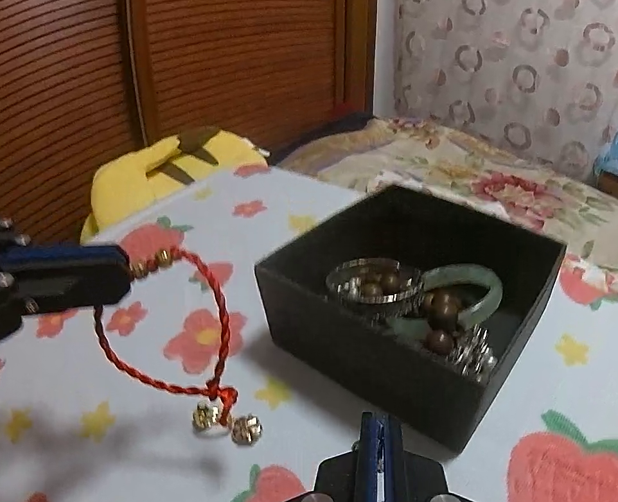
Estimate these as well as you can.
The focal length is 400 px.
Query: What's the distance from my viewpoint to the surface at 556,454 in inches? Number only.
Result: 5.7
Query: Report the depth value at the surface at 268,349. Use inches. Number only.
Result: 9.1
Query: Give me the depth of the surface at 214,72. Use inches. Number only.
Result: 37.4
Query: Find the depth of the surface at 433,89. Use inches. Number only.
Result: 80.2
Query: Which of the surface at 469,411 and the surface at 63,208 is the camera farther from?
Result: surface at 63,208
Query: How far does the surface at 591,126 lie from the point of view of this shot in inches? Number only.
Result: 59.3
